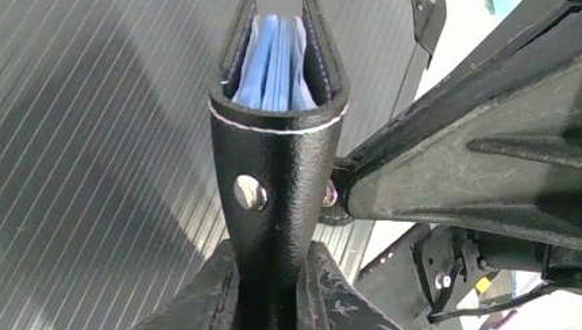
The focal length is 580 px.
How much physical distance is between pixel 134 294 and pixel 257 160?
11.5 cm

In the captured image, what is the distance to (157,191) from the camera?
198 mm

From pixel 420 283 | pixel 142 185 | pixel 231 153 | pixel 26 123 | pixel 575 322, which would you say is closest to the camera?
pixel 231 153

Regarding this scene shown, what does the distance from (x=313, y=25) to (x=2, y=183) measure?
110mm

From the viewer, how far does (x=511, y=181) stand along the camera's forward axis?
0.156m

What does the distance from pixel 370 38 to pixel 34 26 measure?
6.09 inches

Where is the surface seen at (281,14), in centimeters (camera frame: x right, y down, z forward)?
(-0.4, -6.2, 24.0)

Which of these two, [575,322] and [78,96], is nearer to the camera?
[78,96]

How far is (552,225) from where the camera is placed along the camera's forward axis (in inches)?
6.25

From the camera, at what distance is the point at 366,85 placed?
0.273 metres

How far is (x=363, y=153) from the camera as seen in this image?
0.152 metres

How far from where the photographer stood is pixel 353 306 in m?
0.096

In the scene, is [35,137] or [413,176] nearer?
[413,176]

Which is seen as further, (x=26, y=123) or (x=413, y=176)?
(x=26, y=123)

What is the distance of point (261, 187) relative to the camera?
98mm

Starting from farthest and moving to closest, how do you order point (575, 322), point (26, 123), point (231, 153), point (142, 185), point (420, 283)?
1. point (575, 322)
2. point (420, 283)
3. point (142, 185)
4. point (26, 123)
5. point (231, 153)

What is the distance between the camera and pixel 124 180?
0.191m

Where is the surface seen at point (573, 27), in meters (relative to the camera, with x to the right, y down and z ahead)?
(0.066, -0.032, 0.136)

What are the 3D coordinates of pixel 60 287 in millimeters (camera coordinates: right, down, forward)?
(-71, 37, 175)

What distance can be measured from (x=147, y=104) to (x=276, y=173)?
0.377 ft

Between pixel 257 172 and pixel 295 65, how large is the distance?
23 millimetres

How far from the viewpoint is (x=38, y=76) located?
0.573 feet

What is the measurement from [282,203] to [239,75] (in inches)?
0.95
